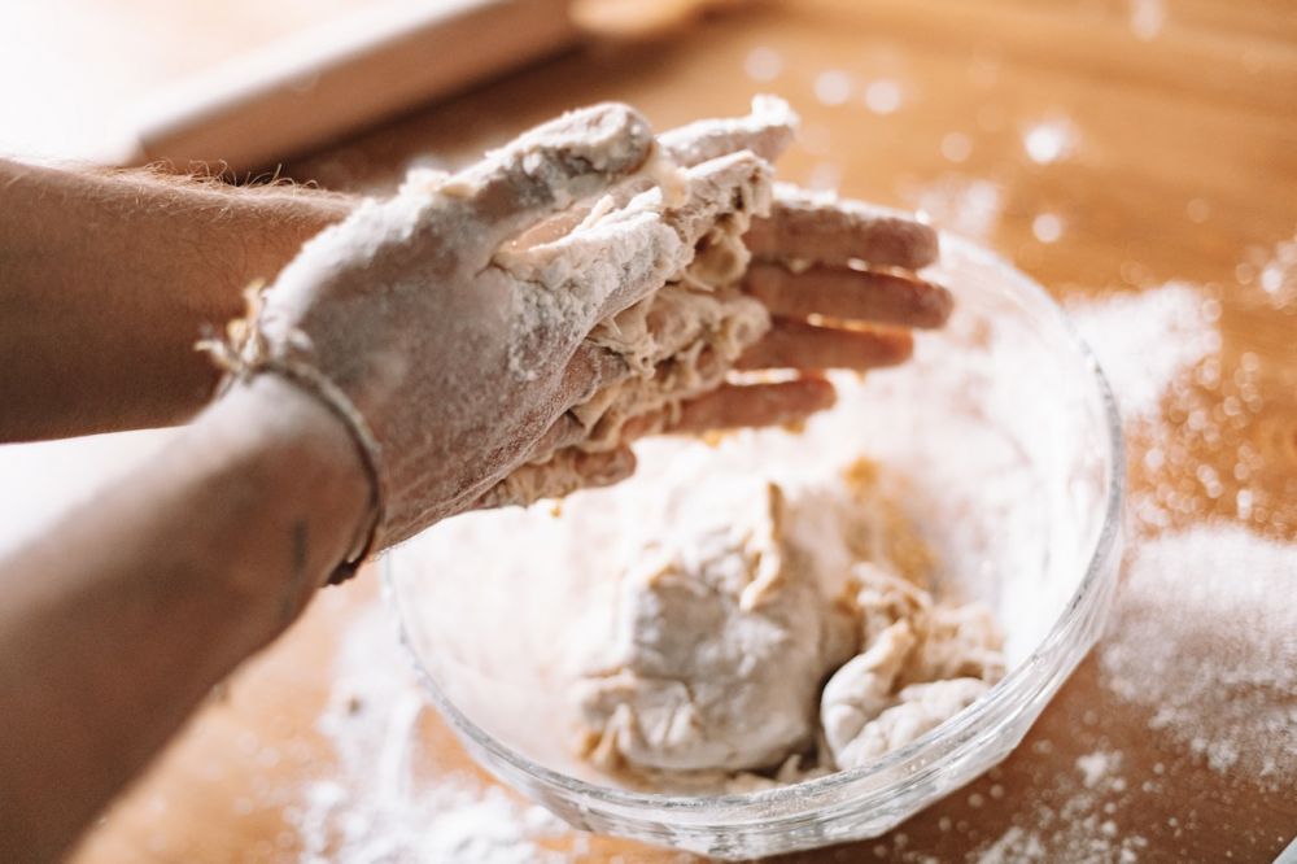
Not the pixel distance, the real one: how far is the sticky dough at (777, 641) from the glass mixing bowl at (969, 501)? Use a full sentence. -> The direct distance between the sticky dough at (777, 641) and the glass mixing bowl at (969, 501) works out to 0.101 m.
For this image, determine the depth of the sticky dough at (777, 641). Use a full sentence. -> Seen from the camera, the sticky dough at (777, 641) lies at a depth of 0.560 m.
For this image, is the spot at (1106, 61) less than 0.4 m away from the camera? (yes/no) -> no
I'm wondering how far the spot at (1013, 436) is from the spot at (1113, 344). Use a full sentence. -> The Euclidean distance from the spot at (1113, 344) to the spot at (1013, 436) measures 0.063 m.
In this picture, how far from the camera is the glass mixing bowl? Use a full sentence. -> The glass mixing bowl appears at a camera distance of 0.620 m.
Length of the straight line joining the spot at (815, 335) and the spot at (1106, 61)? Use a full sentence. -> distance from the spot at (815, 335) to the spot at (1106, 61) is roughly 0.224 m
